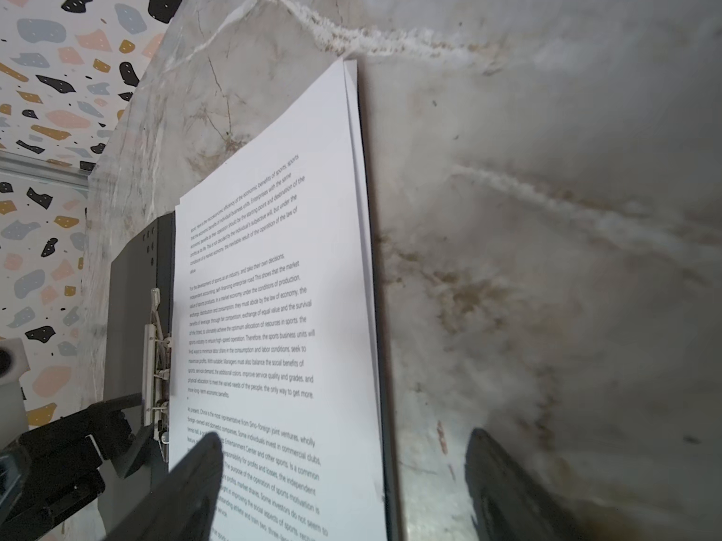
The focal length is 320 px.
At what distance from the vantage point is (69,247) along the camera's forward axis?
2.189ft

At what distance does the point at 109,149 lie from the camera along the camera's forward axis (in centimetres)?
53.1

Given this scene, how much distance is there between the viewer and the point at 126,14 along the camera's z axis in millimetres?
367

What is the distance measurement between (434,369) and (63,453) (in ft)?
1.028

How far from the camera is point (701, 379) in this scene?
0.228ft

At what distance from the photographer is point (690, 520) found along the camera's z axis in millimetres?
69

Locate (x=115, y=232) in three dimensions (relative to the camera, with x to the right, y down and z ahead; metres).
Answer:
(-0.363, -0.052, 0.447)

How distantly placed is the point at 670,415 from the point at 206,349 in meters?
0.227

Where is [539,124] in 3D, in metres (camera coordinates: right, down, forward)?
(0.051, -0.039, 0.093)

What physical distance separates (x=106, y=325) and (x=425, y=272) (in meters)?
0.516

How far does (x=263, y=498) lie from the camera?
0.158m

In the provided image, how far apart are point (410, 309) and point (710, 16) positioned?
98 mm

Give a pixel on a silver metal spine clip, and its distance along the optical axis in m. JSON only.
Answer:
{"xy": [157, 373], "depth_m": 0.255}

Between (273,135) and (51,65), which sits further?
(51,65)

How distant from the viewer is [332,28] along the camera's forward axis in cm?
15.6

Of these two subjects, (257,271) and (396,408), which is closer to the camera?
(396,408)

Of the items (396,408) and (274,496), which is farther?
(274,496)

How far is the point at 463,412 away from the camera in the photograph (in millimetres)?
101
